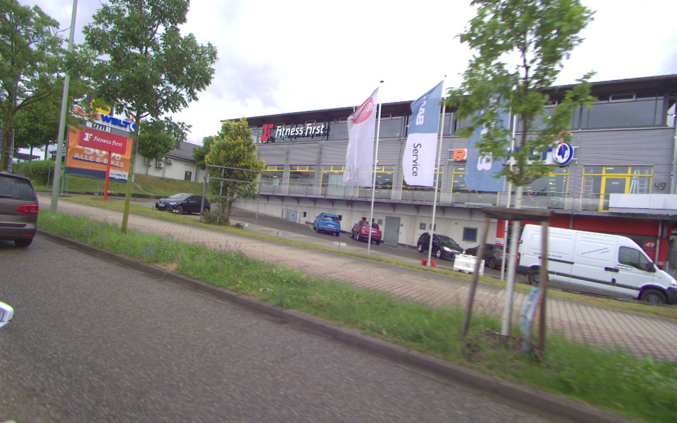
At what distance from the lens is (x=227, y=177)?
19402mm

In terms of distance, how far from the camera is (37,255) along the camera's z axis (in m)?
7.31

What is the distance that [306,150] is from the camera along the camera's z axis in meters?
34.4

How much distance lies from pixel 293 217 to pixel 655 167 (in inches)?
1081

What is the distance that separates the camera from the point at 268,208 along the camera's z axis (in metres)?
36.9

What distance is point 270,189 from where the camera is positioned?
34663 millimetres

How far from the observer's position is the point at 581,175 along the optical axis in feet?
73.3

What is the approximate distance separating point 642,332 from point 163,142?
162 feet

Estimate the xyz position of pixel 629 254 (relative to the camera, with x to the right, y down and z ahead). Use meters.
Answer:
(10.66, 1.20, 12.83)

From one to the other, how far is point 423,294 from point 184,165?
176 feet

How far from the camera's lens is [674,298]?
12077mm

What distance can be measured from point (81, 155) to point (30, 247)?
26299 mm

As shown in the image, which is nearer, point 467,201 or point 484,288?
point 484,288

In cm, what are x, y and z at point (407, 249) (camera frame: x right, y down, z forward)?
(512, 207, 2634)

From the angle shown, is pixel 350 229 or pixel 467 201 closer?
pixel 467 201

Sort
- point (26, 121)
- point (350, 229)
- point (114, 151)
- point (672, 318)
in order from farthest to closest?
point (26, 121), point (350, 229), point (114, 151), point (672, 318)

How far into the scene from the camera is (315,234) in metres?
26.4

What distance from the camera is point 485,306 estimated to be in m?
7.10

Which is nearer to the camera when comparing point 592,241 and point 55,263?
point 55,263

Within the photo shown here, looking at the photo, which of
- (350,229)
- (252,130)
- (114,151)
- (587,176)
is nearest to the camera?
(252,130)

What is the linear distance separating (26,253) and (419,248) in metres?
21.8

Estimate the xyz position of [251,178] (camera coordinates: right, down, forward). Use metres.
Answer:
(-4.86, -2.25, 19.10)

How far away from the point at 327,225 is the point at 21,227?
20.7m
